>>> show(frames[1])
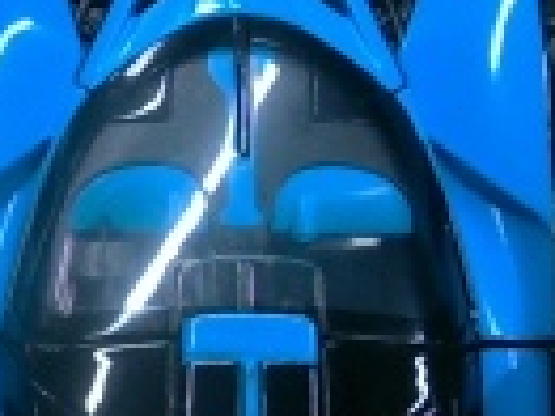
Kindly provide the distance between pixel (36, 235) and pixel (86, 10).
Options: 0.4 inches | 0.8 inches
0.8 inches
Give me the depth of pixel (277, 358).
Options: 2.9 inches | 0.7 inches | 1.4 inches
2.9 inches
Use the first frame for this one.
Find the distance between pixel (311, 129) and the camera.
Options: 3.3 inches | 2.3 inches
3.3 inches
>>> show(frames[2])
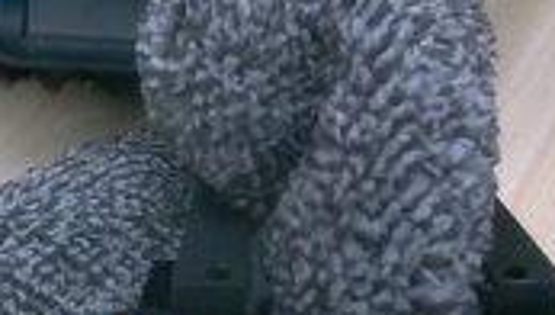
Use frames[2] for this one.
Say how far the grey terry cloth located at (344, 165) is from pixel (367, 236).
0.3 inches
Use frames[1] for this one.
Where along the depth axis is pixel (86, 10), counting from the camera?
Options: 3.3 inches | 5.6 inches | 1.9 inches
3.3 inches
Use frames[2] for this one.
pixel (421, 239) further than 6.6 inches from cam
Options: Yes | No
No
